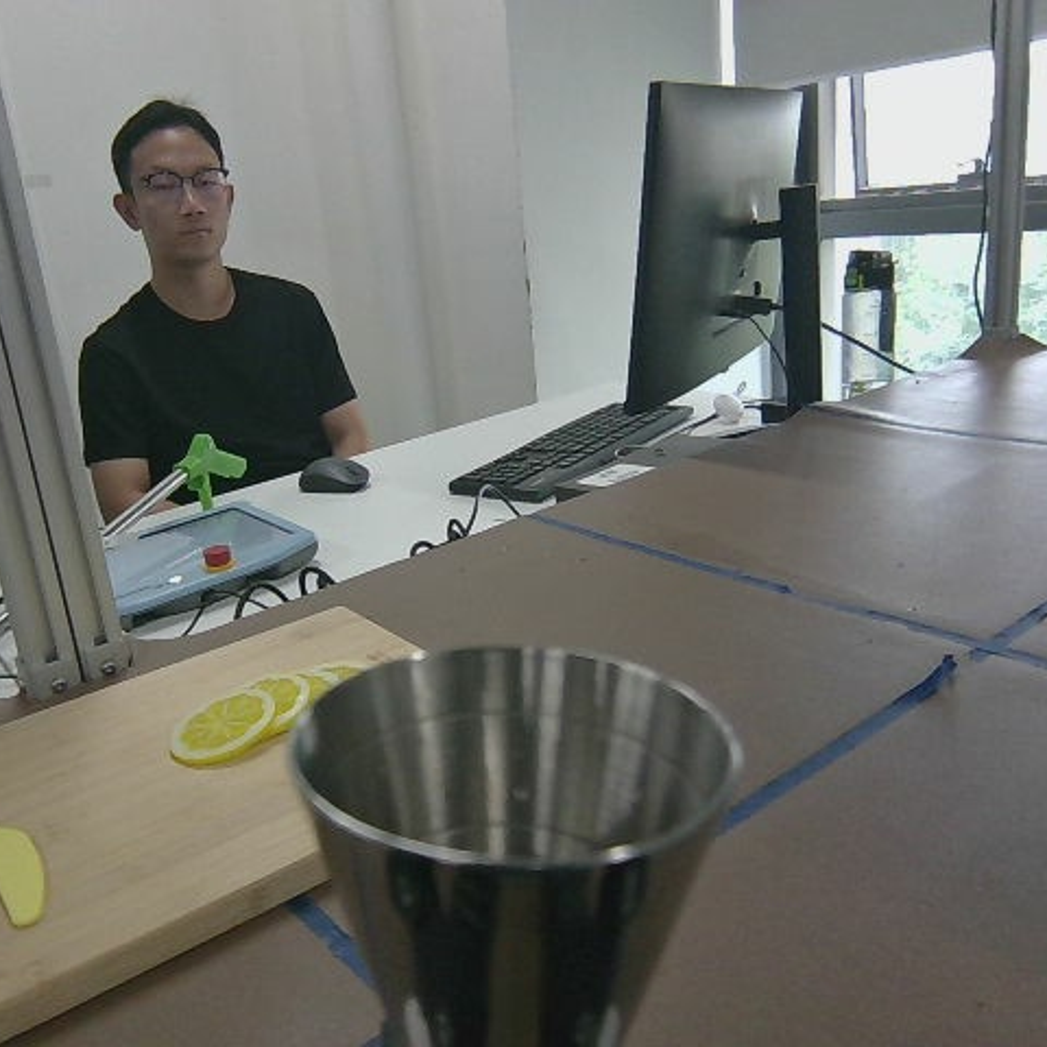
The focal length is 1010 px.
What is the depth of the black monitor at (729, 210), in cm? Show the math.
Physical span ≈ 31.3 cm
Endpoints: (724, 370), (733, 89)
Span in the image = √((733 - 724)² + (370 - 89)²) = 281 px
Distance = focal length · physical span / span in the image = 1010 · 31.3 / 281 = 112.5 cm
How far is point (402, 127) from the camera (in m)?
2.592
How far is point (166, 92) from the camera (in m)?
2.523
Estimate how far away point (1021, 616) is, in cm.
60.4
